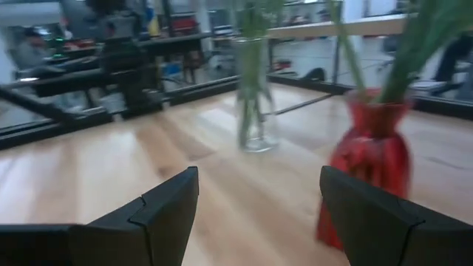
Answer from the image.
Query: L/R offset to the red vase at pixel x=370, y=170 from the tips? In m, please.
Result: right 0.072
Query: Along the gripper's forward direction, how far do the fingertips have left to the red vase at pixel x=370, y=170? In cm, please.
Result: 3.4
